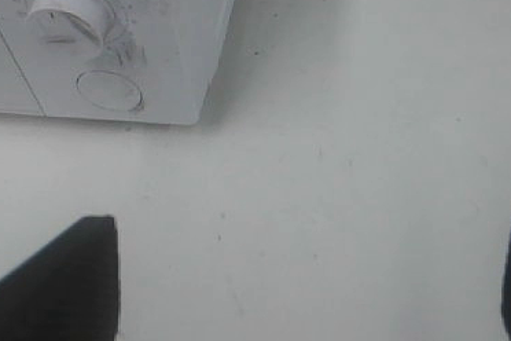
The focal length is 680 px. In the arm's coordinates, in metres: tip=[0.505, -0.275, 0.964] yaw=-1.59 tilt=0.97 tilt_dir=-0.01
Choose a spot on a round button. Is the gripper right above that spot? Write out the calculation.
Round button: at (109, 88)
Where the gripper would land: below the image
Gap right in the image ≈ -0.109 m
Gap up in the image ≈ 0.175 m
Image right, in the arm's axes = (cos(yaw), sin(yaw)) = (cos(-1.59), sin(-1.59)) = (-0.019, -1.000)
Image up, in the arm's axes = (-sin(yaw), cos(yaw)) = (1.000, -0.019)
Move = gap right × image right + gap up × image up = -0.109 × (-0.019, -1.000) + 0.175 × (1.000, -0.019) = (0.177, 0.106) m
Target = tip + move = (0.505, -0.275) + (0.177, 0.106) = (0.682, -0.169) m
Distance to move = √(0.177² + 0.106²) = 0.206 m
Lined up (within 0.02 m)? 0.206 ≥ 0.02, so no
